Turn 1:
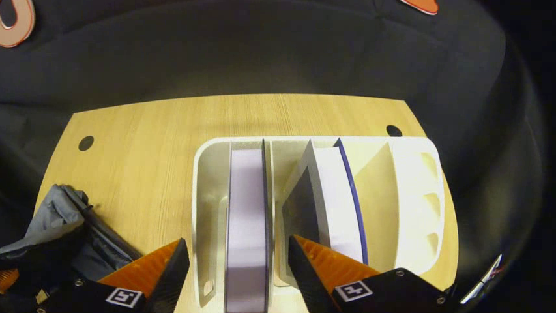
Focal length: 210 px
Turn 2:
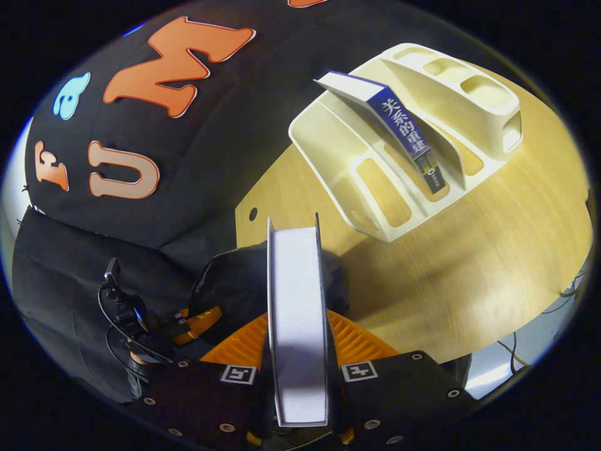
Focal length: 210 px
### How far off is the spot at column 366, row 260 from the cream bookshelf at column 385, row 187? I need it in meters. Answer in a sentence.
I get 0.159 metres.

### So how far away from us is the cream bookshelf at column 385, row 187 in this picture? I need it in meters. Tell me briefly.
Approximately 0.358 metres.

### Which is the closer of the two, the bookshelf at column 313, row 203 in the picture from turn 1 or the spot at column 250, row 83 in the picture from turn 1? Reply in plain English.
Going with the bookshelf at column 313, row 203 in the picture from turn 1.

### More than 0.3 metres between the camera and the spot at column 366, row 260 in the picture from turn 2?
yes

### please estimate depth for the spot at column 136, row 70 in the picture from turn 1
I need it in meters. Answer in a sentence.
The spot at column 136, row 70 in the picture from turn 1 sits about 0.363 metres away.

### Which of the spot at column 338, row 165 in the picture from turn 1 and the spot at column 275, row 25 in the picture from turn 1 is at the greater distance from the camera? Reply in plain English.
the spot at column 275, row 25 in the picture from turn 1

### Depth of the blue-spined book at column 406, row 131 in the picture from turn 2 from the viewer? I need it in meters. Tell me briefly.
Approximately 0.167 metres.

